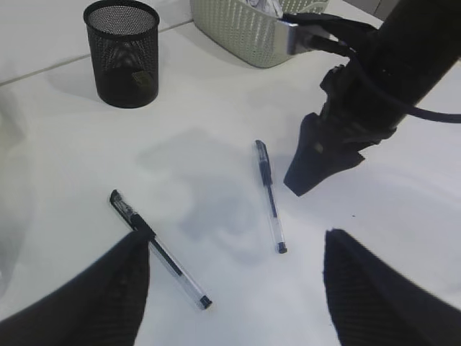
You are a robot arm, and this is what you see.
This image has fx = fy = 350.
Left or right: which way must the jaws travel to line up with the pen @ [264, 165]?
Right
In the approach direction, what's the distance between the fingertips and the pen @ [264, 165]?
Approx. 29.2 cm
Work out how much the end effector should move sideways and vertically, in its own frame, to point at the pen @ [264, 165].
Right 3.6 cm; down 8.4 cm
